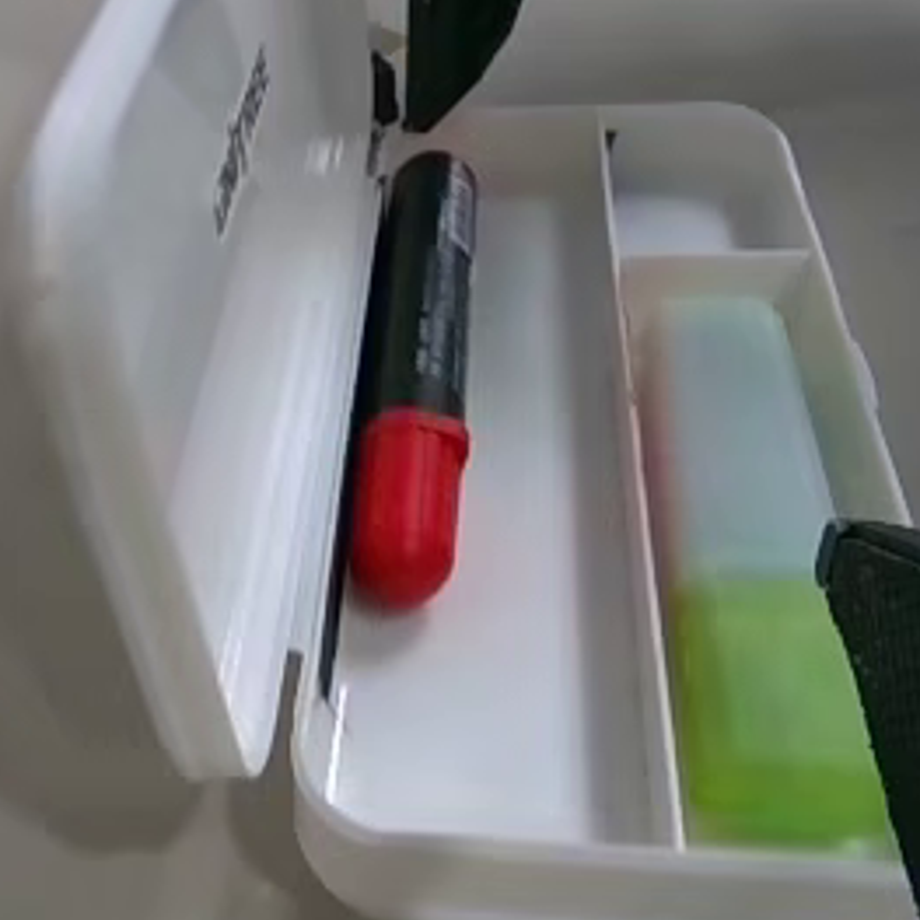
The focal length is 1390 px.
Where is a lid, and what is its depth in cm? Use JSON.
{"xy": [194, 190], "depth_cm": 16.8}
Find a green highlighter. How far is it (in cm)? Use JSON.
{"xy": [771, 732], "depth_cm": 17.6}
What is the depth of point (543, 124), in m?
0.31
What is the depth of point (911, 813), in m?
0.09
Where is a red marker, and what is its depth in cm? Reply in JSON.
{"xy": [414, 449], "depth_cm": 21.1}
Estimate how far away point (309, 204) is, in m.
0.23
